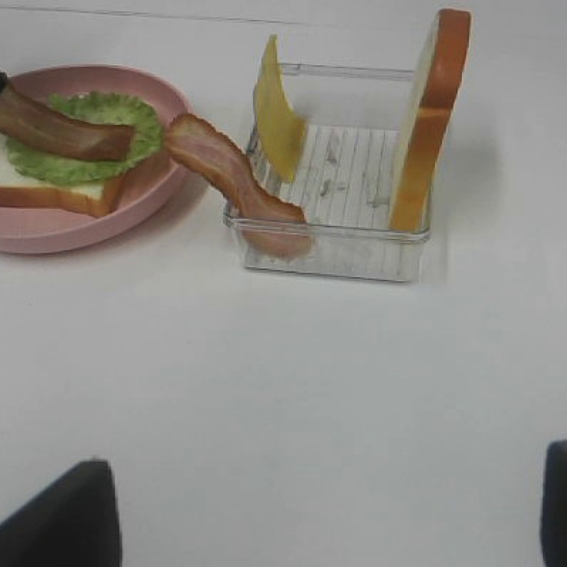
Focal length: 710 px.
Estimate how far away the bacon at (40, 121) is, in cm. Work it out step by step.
Physical span: about 3.0 cm
Endpoints: (32, 145), (46, 106)
Apparent span = sqrt((46 - 32)^2 + (145 - 106)^2) = 41 px
Distance = focal length * physical span / apparent span = 710 * 3.0 / 41 = 52.0 cm
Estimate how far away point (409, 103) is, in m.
0.488
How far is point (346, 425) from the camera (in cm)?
40.7
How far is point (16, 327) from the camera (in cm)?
45.8
